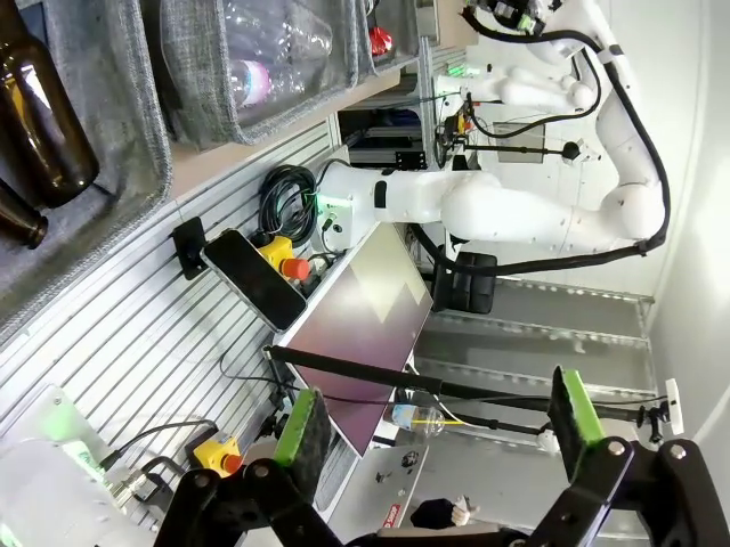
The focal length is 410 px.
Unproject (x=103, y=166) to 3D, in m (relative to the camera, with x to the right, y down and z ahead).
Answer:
(-0.208, -0.090, 0.275)

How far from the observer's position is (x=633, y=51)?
7.357ft

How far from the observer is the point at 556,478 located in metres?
2.778

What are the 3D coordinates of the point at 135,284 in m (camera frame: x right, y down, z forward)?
(-0.301, 0.006, 0.485)

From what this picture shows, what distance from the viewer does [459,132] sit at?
75.57 inches

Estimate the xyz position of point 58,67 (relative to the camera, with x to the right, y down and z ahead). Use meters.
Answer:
(-0.232, -0.161, 0.220)

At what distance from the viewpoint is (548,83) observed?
165.5 centimetres

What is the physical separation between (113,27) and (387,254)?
0.951m

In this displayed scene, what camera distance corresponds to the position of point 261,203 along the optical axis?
28.13 inches

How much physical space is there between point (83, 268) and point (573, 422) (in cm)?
26.2

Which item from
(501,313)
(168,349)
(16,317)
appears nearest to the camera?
(16,317)

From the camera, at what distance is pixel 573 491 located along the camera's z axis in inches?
2.89

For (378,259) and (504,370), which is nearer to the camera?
(378,259)

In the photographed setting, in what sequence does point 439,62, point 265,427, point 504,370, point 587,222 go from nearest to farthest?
point 587,222 → point 265,427 → point 439,62 → point 504,370

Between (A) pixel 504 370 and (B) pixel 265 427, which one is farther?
(A) pixel 504 370

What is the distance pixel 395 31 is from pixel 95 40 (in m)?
0.673

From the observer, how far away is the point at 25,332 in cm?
33.7

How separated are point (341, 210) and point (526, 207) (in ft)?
1.230

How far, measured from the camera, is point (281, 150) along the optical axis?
76.5cm

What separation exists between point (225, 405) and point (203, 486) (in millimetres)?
655

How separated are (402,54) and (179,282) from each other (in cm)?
61.9

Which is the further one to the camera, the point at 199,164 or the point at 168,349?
the point at 168,349

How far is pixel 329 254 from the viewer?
3.100 feet
